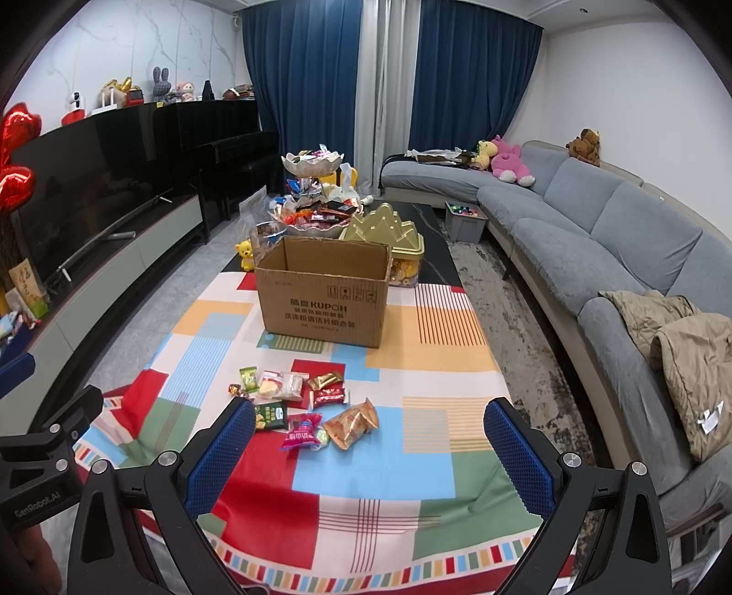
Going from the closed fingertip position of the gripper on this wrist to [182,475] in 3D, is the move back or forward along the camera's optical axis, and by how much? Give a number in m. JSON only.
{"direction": "back", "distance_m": 0.072}

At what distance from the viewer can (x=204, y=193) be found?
1664 millimetres

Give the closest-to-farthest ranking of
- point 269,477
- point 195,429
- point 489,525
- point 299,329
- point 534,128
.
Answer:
point 489,525, point 269,477, point 195,429, point 299,329, point 534,128

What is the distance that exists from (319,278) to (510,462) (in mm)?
400

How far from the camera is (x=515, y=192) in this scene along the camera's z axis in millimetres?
1714

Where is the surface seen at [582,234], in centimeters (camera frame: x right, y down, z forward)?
(125.3, -47.9, 126.6)

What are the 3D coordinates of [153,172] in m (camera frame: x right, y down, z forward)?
(-1.449, -0.957, 1.287)

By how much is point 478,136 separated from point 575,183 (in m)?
1.238

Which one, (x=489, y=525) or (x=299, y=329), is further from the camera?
(x=299, y=329)

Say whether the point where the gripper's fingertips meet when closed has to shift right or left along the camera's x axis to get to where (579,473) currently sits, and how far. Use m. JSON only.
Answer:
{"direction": "right", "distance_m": 0.059}

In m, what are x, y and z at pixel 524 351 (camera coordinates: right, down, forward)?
(0.667, 0.155, 1.079)

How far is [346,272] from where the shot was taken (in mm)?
594

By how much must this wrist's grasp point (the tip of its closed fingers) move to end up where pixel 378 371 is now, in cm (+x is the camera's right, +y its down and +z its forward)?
(1.4, 6.3, 36.0)

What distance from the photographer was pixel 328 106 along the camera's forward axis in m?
2.130

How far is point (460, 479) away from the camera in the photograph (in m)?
0.335

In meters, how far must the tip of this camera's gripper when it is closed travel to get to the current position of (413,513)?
0.295

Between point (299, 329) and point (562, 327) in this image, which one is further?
point (562, 327)

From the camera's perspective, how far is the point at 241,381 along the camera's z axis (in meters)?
0.452

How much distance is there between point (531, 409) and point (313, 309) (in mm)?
846

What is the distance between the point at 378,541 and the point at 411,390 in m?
0.253

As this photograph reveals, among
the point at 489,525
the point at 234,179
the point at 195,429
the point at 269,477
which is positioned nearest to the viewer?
the point at 489,525

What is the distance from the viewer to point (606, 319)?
656 mm

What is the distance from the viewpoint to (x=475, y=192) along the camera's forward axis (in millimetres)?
1866

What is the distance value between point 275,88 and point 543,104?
2.714m

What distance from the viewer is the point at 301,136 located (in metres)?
2.322

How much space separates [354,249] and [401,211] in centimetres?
69.3

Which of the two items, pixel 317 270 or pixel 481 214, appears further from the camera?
pixel 481 214
